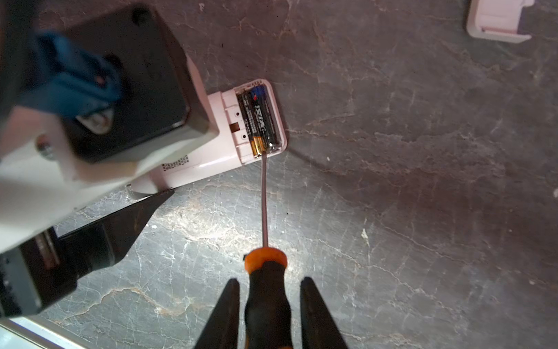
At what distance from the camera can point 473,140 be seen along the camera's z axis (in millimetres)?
179

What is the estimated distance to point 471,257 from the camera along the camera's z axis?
19.0cm

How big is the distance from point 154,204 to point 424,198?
19.8 cm

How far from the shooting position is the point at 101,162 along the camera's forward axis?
0.059 metres

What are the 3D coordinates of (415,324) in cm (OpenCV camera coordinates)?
(10.7, 11.1, 19.8)

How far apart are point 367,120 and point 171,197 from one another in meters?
0.166

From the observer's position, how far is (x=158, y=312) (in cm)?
20.1

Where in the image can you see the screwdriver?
(266, 261)

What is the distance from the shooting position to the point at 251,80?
6.94 inches

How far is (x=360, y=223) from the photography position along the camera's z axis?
0.618ft

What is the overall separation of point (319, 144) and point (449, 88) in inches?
4.00

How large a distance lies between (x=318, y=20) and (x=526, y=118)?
16.5 cm

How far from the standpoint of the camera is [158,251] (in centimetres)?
19.4

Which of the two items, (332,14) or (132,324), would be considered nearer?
(332,14)

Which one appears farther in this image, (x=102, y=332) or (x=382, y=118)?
(x=102, y=332)

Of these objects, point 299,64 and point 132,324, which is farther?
point 132,324

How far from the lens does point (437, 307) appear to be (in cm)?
19.6

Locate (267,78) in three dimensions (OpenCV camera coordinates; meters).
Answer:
(-0.009, -0.070, 0.176)
